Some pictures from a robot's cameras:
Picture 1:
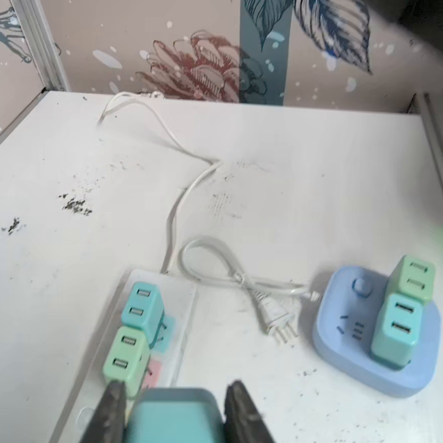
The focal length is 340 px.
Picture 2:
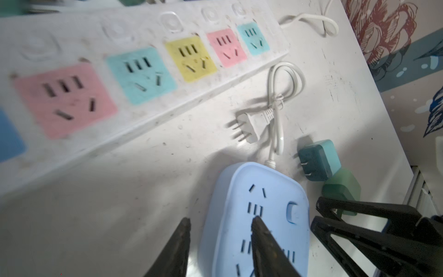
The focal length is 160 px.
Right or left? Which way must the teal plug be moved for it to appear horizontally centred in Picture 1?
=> Left.
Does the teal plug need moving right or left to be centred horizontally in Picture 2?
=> Left.
